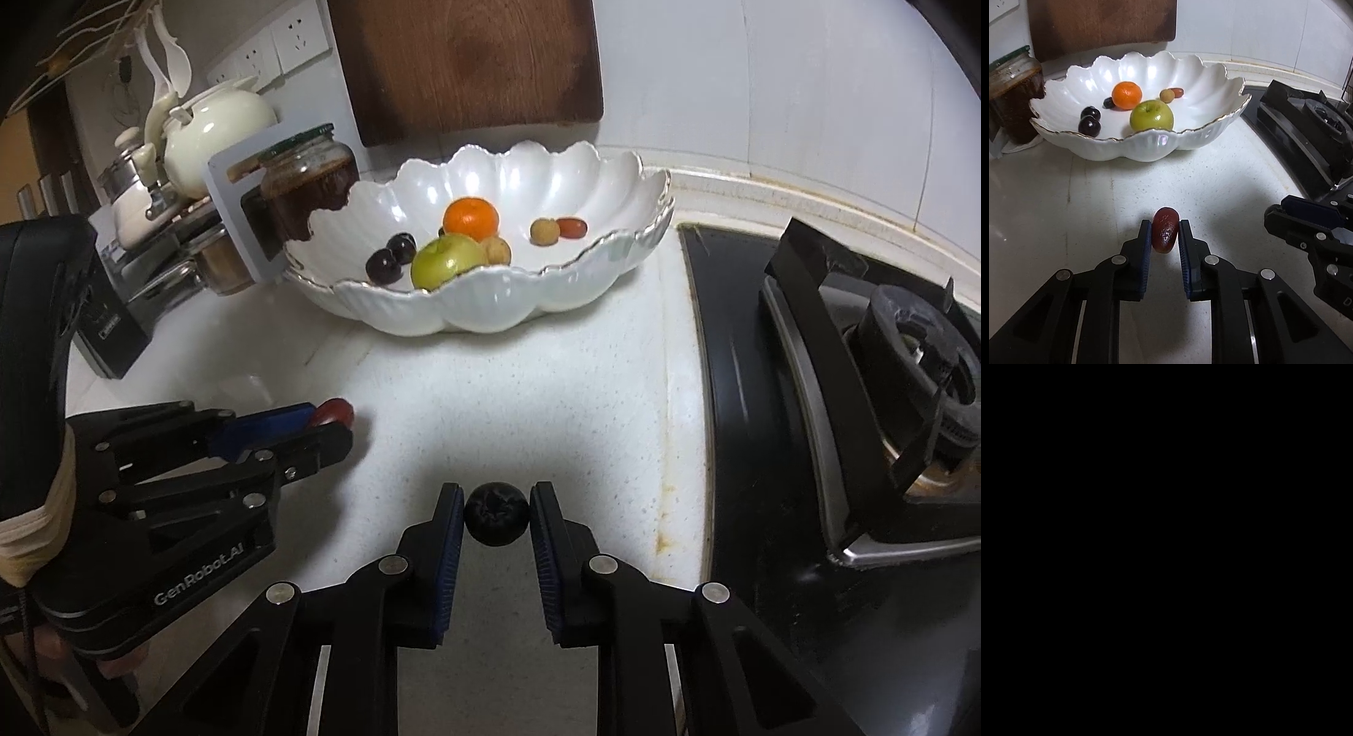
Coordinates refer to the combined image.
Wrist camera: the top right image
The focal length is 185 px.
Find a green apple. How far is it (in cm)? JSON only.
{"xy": [1152, 115], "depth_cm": 17.9}
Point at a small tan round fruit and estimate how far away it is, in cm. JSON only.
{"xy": [1167, 95], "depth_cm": 26.1}
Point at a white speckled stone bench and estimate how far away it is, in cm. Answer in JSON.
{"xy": [1047, 202], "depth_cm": 16.8}
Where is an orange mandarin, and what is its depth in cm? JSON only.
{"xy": [1127, 95], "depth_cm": 23.6}
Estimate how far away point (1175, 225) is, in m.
0.119
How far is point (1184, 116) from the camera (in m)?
0.252
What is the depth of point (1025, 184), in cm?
18.3
